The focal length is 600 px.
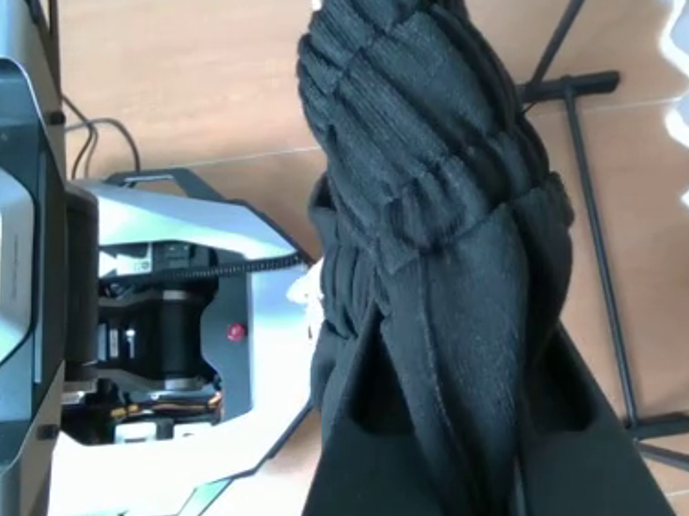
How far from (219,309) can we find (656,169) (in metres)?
0.971

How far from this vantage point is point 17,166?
1.443 ft

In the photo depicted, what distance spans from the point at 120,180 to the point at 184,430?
19.10 inches

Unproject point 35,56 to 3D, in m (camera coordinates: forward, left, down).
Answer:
(0.448, 0.219, -0.145)

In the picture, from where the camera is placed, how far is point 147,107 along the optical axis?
126.3 centimetres

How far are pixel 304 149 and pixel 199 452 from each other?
631 mm

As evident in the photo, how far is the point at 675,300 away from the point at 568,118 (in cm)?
46.1

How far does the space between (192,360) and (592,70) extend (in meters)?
1.059

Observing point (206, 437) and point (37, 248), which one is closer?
point (37, 248)

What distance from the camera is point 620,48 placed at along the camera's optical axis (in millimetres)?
1307

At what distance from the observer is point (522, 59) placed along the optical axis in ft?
4.343

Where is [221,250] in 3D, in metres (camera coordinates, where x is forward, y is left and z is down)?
(1.037, 0.205, -0.012)

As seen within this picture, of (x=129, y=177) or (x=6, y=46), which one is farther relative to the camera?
(x=129, y=177)

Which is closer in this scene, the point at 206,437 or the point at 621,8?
the point at 206,437

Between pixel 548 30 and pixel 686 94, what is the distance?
13.68 inches

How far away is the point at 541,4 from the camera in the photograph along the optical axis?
1.347 m

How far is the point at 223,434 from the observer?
3.258 ft

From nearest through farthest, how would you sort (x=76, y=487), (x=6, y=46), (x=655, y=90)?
(x=6, y=46)
(x=76, y=487)
(x=655, y=90)

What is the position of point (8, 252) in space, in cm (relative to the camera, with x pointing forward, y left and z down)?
(41.6, 22.2, -0.3)

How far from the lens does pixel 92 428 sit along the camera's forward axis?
101.1 cm

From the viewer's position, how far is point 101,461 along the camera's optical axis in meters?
0.990

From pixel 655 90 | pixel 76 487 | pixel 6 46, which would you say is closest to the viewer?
pixel 6 46

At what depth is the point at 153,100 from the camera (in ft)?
4.151
